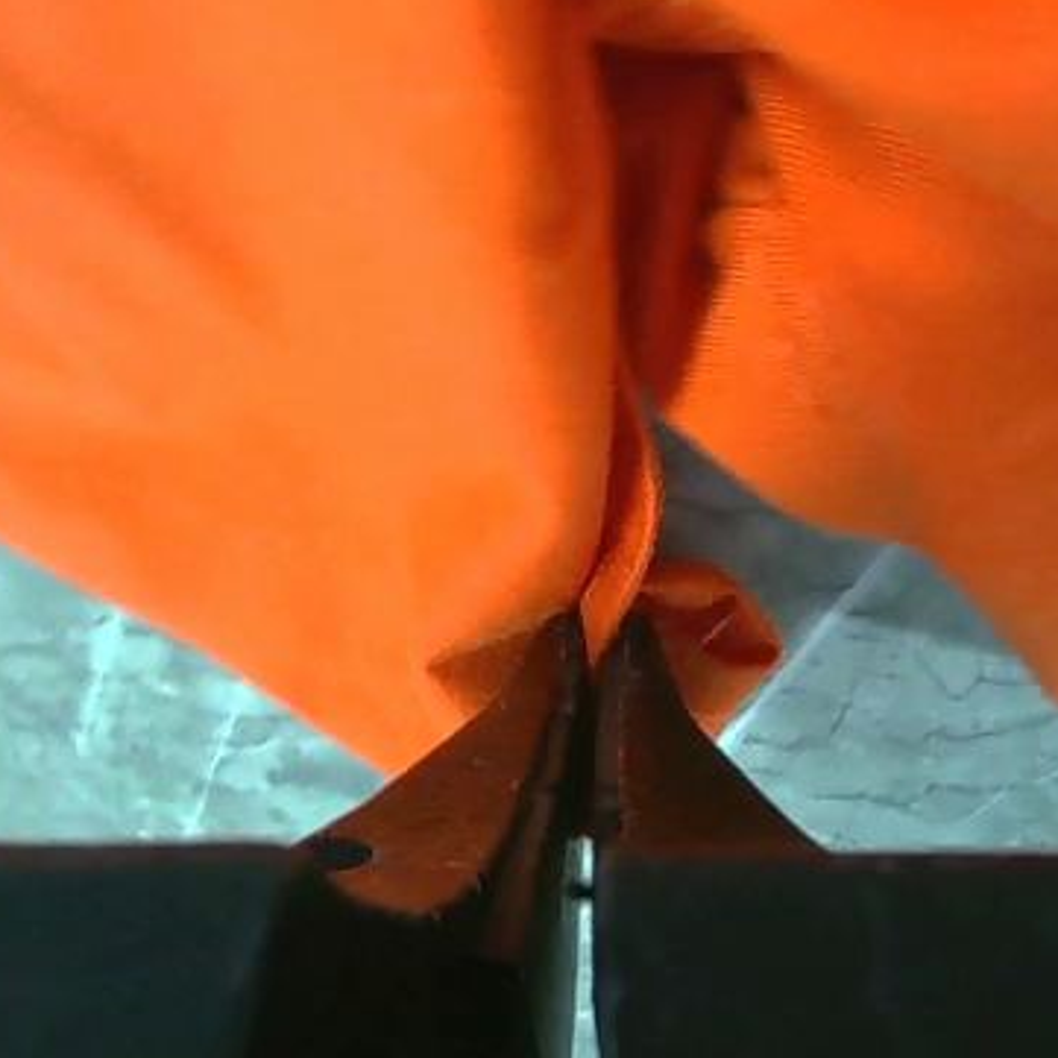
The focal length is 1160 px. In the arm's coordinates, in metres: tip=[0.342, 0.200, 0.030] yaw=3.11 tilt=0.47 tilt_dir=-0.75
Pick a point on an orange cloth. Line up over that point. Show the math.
Orange cloth: at (250, 189)
Going straight down, the gripper lands at: (647, 564)
Gap right in the picture ~ -0.039 m
Gap up in the picture ~ 0.056 m
Picture right, in the arm's axes = (cos(yaw), sin(yaw)) = (cos(3.11), sin(3.11)) = (-1.000, 0.032)
Picture up, in the arm's axes = (-sin(yaw), cos(yaw)) = (-0.032, -1.000)
Move = gap right * picture right + gap up * picture up = -0.039 * (-1.000, 0.032) + 0.056 * (-0.032, -1.000) = (0.037, -0.057) m
Goal = tip + move = (0.342, 0.200) + (0.037, -0.057) = (0.379, 0.143) m
Distance to move = sqrt(0.037**2 + (-0.057)**2) = 0.068 m
Lined up before the move (within 0.02 m)? 0.068 >= 0.02, so no
